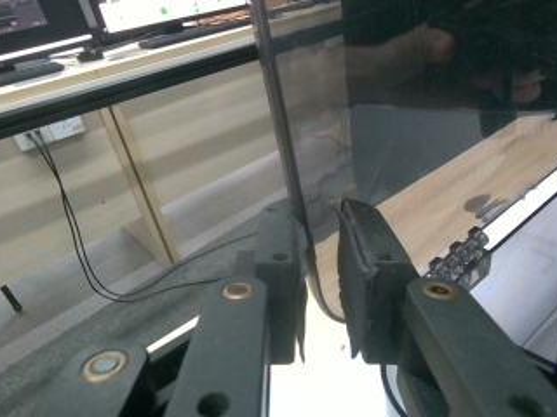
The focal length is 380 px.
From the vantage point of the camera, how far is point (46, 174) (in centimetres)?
105.8

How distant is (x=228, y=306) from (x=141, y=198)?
4.263 feet

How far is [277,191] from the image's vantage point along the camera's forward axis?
180.2cm

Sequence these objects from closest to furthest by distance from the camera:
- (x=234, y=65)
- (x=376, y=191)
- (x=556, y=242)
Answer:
(x=376, y=191) → (x=556, y=242) → (x=234, y=65)

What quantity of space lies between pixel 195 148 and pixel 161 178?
16.1 centimetres

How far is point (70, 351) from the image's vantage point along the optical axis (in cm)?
118.2

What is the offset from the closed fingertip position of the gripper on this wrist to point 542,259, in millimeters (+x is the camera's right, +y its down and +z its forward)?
(118, 17, 68)

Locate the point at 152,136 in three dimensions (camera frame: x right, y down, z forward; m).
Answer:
(-0.413, -0.236, 1.238)

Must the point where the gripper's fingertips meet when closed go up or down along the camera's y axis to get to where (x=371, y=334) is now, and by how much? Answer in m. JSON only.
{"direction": "down", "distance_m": 0.019}

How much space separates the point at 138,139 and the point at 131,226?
0.48 meters

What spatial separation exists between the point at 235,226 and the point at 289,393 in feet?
4.65

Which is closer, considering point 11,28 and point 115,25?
point 11,28

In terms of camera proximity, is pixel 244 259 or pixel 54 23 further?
pixel 54 23

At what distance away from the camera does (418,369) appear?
2.76 inches

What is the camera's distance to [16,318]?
1.34 m

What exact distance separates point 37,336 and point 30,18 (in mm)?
1040

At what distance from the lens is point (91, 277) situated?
143.3 cm

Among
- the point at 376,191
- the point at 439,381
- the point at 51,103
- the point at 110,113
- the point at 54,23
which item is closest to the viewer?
the point at 439,381

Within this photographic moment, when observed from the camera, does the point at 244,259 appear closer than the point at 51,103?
Yes

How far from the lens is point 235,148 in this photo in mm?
1454

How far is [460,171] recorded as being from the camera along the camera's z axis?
152 mm

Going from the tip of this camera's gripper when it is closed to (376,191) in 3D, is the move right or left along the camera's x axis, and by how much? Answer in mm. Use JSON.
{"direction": "right", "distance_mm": 21}

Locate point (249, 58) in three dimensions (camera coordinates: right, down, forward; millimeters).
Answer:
(-72, -378, 949)

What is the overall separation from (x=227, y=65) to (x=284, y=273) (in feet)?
3.03

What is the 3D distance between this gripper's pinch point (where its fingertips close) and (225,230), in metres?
1.51

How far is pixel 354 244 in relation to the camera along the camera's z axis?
0.09 meters

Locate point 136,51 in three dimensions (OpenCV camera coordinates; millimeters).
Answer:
(-474, -526, 1260)
